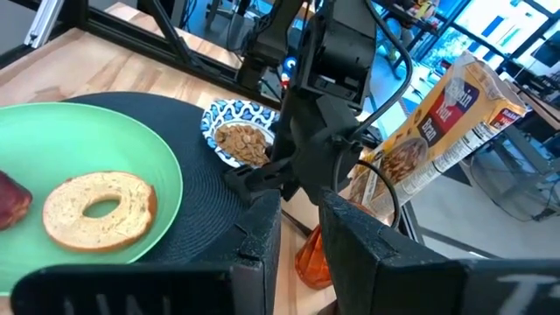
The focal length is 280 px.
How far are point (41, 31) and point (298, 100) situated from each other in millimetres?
492

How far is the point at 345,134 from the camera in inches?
9.91

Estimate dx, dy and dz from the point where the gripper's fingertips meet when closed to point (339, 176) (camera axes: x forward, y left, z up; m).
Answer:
(0.168, -0.049, -0.001)

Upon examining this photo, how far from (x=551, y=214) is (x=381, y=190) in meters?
3.783

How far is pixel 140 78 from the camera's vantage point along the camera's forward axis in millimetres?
545

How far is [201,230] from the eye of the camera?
15.13 inches

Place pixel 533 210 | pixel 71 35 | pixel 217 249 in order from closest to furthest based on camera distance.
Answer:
pixel 217 249, pixel 71 35, pixel 533 210

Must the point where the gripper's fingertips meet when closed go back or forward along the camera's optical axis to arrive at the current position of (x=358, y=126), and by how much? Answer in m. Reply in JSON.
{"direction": "forward", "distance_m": 0.143}

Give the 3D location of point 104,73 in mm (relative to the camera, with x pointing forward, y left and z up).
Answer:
(514, 313, 150)

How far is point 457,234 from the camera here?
7.136 feet

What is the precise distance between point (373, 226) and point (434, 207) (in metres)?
2.583

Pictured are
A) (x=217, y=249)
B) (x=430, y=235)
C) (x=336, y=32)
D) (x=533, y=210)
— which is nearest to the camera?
(x=217, y=249)

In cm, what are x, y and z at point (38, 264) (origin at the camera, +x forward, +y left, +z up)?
(27.7, 23.4, -10.7)

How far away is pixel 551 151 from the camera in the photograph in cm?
299.3

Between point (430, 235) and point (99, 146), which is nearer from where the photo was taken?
point (99, 146)

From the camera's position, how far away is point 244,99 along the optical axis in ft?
2.134

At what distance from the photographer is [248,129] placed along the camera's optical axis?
55.1 cm

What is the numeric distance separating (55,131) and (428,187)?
8.780ft

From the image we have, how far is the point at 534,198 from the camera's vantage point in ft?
10.349

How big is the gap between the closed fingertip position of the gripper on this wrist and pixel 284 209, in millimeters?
375

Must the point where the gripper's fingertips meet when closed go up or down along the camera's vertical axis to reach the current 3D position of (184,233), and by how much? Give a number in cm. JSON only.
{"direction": "down", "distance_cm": 8.2}

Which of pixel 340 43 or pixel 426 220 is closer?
pixel 340 43

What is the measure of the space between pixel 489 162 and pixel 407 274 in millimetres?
4295

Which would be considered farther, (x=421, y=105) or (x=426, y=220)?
(x=426, y=220)

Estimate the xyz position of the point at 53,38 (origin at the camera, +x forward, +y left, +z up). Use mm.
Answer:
(517, 409, 215)

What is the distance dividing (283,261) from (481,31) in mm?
5262

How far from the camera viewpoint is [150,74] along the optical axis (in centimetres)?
56.7
